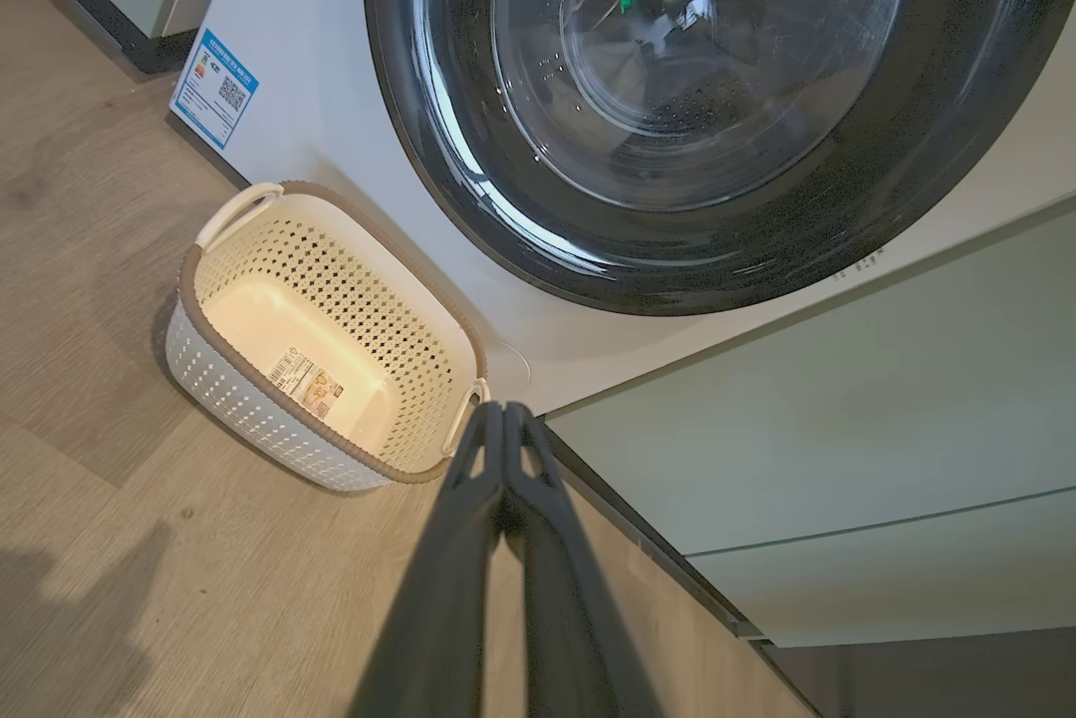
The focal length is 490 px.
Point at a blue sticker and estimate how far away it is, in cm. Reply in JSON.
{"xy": [220, 86], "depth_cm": 52.3}
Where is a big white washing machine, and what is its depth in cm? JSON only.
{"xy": [659, 166], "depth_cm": 44.9}
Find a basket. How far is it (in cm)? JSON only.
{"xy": [322, 352], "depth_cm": 60.3}
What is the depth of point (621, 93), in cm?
42.8
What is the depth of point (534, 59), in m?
0.43
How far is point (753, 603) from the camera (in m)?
0.96
